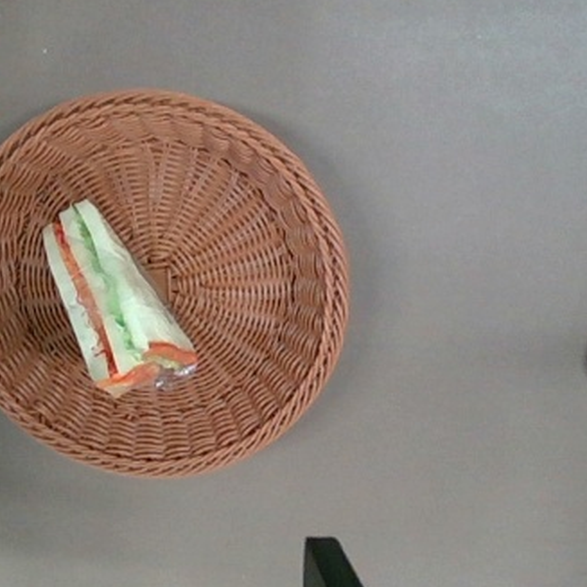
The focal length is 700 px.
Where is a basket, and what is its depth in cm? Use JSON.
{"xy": [228, 225], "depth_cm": 52.4}
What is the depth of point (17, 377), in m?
0.547
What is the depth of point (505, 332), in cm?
55.1
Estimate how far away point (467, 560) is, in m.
0.608
